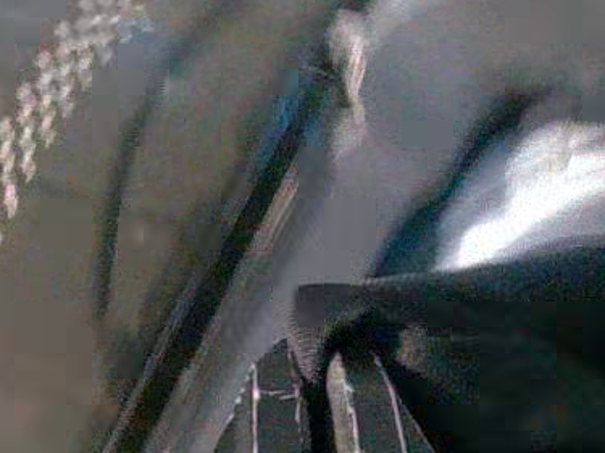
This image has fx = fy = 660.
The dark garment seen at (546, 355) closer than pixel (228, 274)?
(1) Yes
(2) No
1
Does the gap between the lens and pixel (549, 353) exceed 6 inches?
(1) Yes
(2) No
2
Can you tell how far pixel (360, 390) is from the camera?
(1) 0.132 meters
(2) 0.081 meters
2
